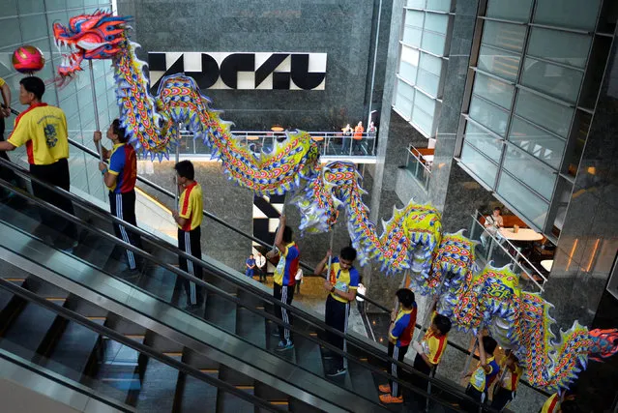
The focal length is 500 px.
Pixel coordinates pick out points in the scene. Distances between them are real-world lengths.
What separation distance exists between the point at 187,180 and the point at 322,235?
9379 mm

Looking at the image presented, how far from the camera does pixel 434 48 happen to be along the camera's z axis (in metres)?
9.50

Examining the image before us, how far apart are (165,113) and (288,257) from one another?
1.74 m

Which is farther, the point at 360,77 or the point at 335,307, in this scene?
the point at 360,77

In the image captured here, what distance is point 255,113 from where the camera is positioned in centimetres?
1334

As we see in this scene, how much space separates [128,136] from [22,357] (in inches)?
80.0

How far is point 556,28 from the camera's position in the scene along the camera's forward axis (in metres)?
5.86

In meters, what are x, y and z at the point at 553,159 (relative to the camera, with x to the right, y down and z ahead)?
(2.93, -0.57, 6.02)

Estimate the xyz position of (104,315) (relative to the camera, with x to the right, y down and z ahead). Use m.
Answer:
(-1.58, 0.84, 3.87)

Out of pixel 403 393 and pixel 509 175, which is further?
pixel 509 175

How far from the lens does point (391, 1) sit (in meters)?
12.6

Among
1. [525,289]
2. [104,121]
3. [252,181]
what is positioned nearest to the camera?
[252,181]

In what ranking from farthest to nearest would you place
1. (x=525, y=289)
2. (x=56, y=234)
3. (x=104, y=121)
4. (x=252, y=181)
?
(x=104, y=121) > (x=525, y=289) > (x=252, y=181) > (x=56, y=234)

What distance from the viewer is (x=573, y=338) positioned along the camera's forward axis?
15.5 ft

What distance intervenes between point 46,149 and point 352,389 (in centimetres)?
344

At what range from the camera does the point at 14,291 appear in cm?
278

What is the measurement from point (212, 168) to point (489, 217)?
23.2 feet

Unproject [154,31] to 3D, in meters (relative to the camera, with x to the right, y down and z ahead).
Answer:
(-3.81, -4.31, 12.34)

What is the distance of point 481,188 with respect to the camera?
853 cm

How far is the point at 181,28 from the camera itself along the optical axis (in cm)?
1240

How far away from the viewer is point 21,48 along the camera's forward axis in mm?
4473

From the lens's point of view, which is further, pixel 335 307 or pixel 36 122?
pixel 335 307

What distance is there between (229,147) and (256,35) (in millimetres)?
8783
